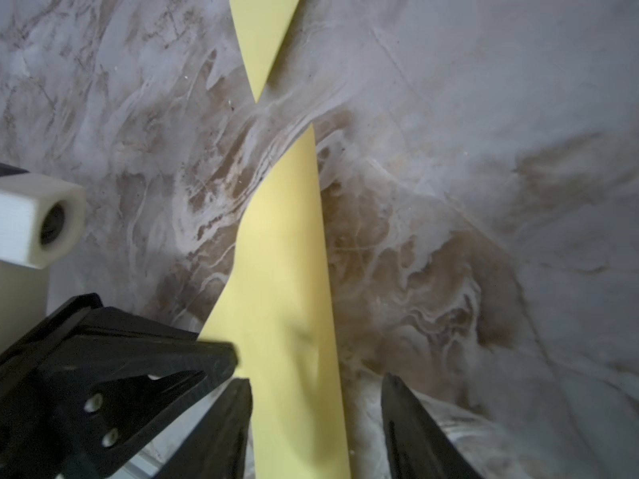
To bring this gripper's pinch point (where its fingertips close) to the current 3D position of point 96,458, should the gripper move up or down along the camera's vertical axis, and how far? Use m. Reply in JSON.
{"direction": "down", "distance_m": 0.048}

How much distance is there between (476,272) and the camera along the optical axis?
10.7 cm

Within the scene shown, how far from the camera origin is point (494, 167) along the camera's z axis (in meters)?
0.103

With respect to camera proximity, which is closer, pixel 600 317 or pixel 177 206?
pixel 600 317

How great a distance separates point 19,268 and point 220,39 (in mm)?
147

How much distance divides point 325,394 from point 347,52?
148 millimetres

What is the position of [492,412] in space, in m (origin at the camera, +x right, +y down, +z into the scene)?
(0.068, 0.064, 0.107)

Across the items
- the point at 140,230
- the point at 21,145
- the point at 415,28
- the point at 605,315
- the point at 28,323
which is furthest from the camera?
the point at 21,145

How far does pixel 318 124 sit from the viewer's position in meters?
0.132

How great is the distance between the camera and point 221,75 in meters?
0.156

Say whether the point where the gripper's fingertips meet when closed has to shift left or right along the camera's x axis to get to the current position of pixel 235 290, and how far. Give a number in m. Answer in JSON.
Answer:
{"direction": "left", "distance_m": 0.044}

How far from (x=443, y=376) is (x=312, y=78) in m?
0.141

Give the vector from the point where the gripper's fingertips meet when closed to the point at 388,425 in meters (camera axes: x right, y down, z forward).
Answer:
(0.025, 0.012, 0.001)

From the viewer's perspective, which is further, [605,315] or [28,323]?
[28,323]

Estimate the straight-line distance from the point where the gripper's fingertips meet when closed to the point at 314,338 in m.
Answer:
0.026

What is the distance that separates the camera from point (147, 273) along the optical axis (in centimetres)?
19.1

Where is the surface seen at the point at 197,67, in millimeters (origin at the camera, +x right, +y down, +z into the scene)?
(-75, -99, 164)

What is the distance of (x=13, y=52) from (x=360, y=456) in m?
0.441

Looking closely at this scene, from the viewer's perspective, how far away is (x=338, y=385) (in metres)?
0.127

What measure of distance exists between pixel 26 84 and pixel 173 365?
0.310m

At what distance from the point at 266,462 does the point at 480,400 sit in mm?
110

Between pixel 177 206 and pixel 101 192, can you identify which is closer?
pixel 177 206

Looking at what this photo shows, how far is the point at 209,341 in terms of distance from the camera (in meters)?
0.150

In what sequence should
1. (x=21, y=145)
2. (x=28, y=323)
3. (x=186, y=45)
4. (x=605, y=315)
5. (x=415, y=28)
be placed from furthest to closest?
1. (x=21, y=145)
2. (x=186, y=45)
3. (x=28, y=323)
4. (x=415, y=28)
5. (x=605, y=315)

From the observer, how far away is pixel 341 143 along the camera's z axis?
0.420ft

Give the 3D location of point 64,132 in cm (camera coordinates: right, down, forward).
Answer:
(-22.0, -8.6, 22.9)

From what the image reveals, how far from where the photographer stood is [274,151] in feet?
0.472
